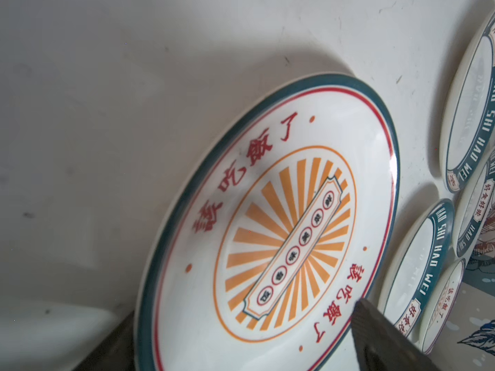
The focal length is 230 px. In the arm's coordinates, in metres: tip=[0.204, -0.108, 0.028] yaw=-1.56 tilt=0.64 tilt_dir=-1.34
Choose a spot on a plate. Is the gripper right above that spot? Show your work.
Plate: pixel (261, 270)
Spot straight below the gripper: (234, 292)
Gap right in the image ≈ 0.017 m
Gap up in the image ≈ 0.002 m
Image right, in the arm's axes = (cos(yaw), sin(yaw)) = (cos(-1.56), sin(-1.56)) = (0.011, -1.000)
Image up, in the arm's axes = (-sin(yaw), cos(yaw)) = (1.000, 0.011)
Move = gap right * image right + gap up * image up = 0.017 * (0.011, -1.000) + 0.002 * (1.000, 0.011) = (0.002, -0.017) m
New position = tip + move = (0.204, -0.108) + (0.002, -0.017) = (0.206, -0.125) m
Distance to move = sqrt(0.002^2 + (-0.017)^2) = 0.017 m
Lined up (within 0.02 m)? 0.017 < 0.02, so yes
